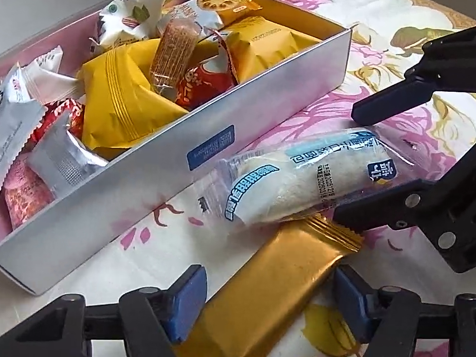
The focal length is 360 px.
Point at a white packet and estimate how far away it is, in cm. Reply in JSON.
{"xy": [302, 177], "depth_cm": 16.6}
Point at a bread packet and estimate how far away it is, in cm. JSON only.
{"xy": [61, 160], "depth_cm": 15.2}
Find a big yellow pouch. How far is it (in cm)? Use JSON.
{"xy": [260, 43], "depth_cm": 20.6}
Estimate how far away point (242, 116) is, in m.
0.190
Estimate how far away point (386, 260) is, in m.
0.167
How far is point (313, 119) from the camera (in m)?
0.229
